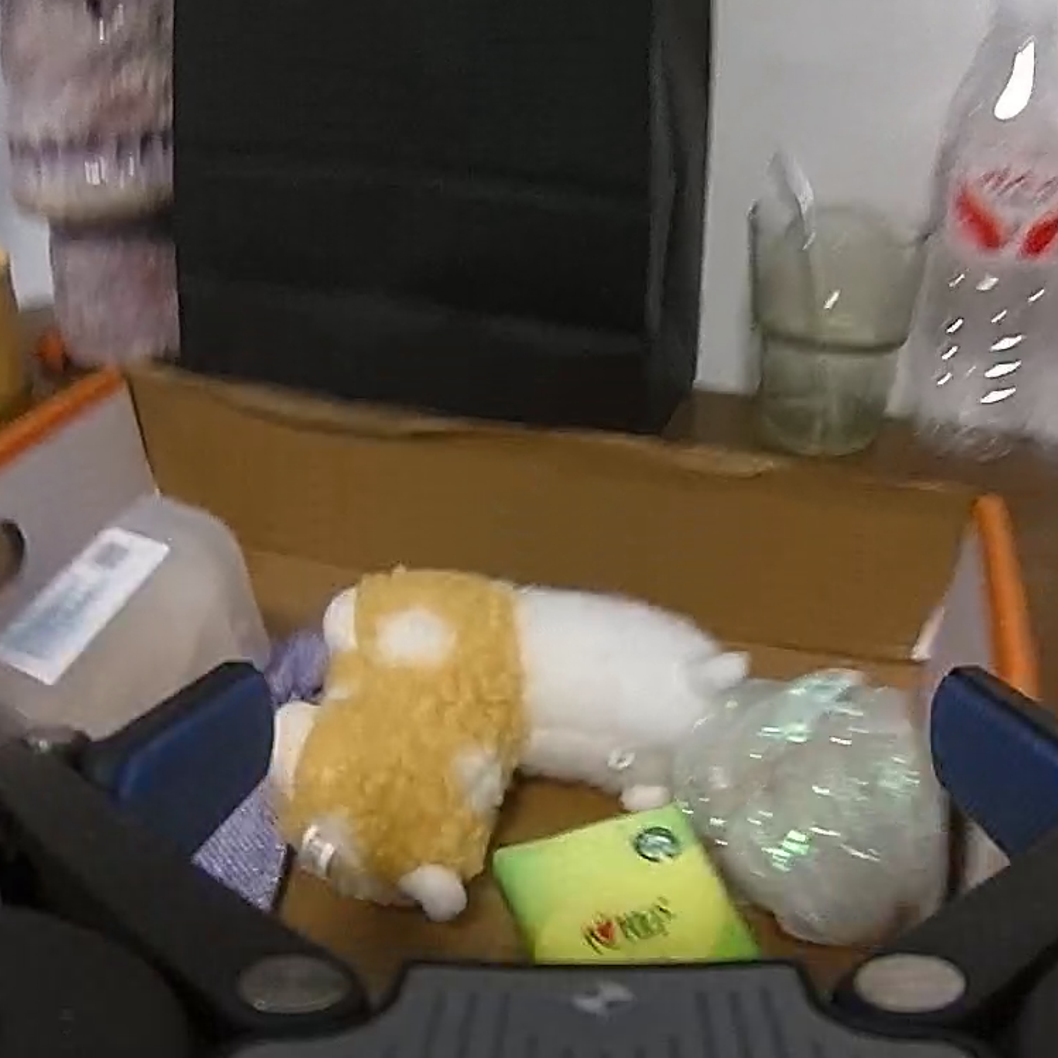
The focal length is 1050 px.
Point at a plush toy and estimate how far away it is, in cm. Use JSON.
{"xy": [394, 769], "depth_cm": 24.0}
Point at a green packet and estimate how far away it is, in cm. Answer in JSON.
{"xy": [630, 890], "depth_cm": 22.8}
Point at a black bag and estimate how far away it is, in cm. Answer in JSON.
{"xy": [442, 30], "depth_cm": 42.8}
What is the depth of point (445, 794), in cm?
24.3
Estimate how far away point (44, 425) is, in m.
0.346
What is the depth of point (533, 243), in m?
0.450
